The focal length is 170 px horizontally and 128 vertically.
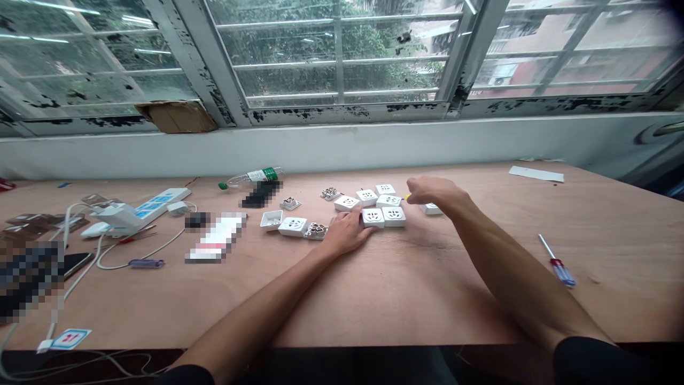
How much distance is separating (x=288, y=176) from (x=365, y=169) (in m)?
0.321

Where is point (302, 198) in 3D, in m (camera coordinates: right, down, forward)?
(-0.124, 0.020, 0.534)

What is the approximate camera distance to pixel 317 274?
0.289m

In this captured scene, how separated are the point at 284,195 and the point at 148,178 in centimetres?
67.2

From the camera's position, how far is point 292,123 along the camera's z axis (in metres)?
0.634

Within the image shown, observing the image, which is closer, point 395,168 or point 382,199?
point 382,199

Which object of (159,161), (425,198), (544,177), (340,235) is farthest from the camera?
(159,161)

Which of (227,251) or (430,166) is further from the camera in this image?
(430,166)

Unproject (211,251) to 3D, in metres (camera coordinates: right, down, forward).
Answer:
(-0.294, 0.173, 0.379)

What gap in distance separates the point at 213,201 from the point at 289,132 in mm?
405

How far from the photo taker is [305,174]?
69.1 centimetres

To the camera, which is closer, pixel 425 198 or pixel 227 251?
pixel 425 198

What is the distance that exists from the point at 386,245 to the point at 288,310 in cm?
22.1

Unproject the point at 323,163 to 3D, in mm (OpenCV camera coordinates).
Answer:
(-72, -157, 677)

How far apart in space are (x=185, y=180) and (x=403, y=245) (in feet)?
2.867

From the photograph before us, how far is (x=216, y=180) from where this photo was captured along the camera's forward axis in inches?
27.17

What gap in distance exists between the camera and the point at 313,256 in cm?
30.3

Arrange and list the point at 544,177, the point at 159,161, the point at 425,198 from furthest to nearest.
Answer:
1. the point at 159,161
2. the point at 544,177
3. the point at 425,198

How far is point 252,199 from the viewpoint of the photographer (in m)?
0.552

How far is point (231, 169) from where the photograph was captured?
0.702 m

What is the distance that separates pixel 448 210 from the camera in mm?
249

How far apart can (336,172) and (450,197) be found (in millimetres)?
502

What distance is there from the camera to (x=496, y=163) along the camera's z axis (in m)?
0.677
